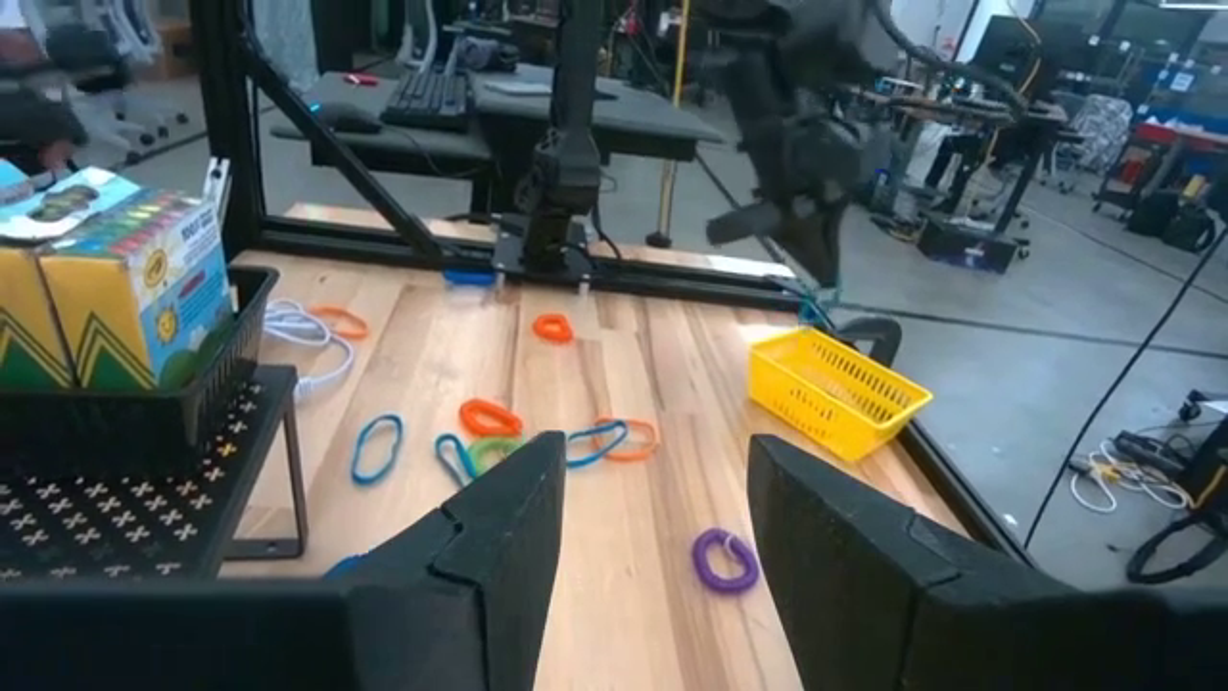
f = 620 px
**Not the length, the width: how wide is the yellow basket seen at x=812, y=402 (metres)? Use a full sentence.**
The real width of the yellow basket seen at x=812, y=402 is roughly 0.150 metres.

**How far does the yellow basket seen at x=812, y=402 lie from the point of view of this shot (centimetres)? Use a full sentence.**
The z-distance from the camera to the yellow basket seen at x=812, y=402 is 57.9 centimetres.

